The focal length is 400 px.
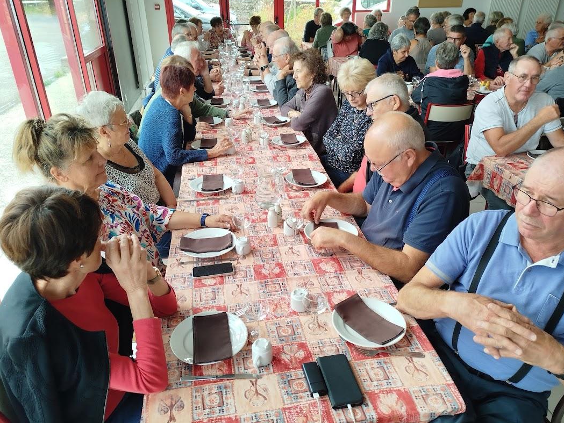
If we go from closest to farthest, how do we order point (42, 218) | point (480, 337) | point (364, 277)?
point (42, 218) < point (480, 337) < point (364, 277)

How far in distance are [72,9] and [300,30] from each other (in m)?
6.59

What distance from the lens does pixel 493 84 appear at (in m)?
5.18

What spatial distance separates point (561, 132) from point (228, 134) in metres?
2.60

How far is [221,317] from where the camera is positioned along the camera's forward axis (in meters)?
1.43

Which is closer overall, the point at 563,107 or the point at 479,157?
the point at 479,157

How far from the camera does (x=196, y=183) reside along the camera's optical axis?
8.43 feet

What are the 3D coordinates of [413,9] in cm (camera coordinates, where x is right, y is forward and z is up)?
(266, 822, 407)

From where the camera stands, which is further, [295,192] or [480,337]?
[295,192]

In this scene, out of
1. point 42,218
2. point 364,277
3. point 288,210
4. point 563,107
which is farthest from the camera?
point 563,107

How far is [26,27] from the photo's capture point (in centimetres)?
379

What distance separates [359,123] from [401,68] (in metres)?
3.61

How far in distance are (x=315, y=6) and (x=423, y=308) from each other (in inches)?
417

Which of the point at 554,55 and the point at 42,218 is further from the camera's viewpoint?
the point at 554,55

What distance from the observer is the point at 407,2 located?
10555 mm

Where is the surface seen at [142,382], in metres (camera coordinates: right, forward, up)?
(-0.41, 1.17, -0.50)

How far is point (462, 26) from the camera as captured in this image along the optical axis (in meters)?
6.17

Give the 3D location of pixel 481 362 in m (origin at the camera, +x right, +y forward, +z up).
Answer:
(0.75, 1.50, -0.57)

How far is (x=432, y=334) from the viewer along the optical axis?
5.70 ft

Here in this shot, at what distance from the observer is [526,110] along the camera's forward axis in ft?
9.97

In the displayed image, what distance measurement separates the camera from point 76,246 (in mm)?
1156

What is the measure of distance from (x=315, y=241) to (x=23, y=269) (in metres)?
1.11

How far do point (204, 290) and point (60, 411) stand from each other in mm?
622
